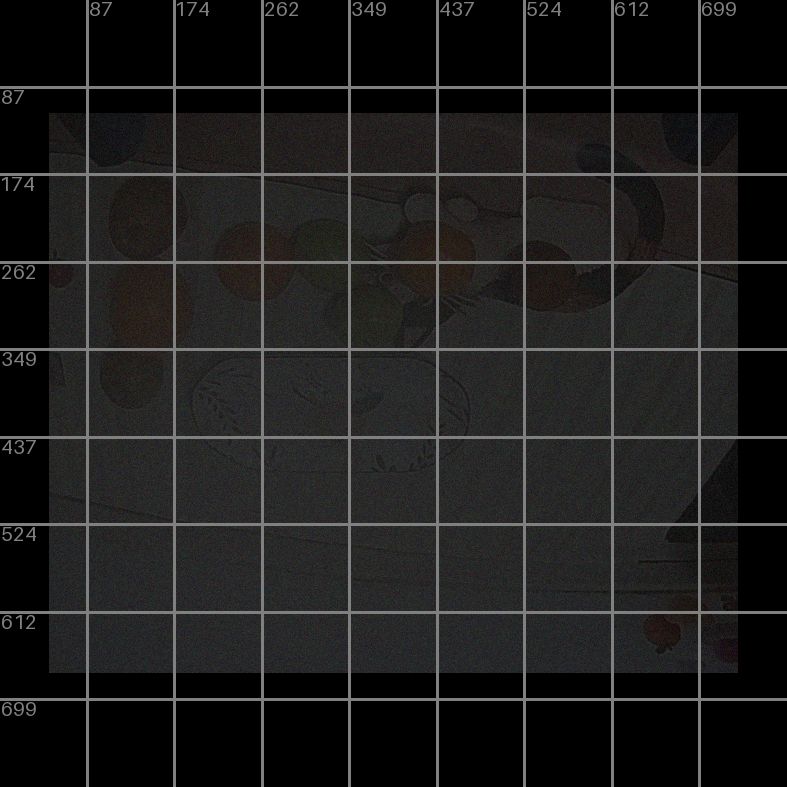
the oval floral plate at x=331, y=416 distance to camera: 637 mm
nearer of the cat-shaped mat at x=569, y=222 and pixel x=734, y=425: the cat-shaped mat at x=569, y=222
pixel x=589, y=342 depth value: 587 mm
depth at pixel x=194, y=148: 452 mm
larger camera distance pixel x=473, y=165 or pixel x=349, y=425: pixel x=349, y=425
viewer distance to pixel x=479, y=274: 534 mm
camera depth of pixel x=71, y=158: 454 mm
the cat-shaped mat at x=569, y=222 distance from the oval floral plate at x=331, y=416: 299 mm
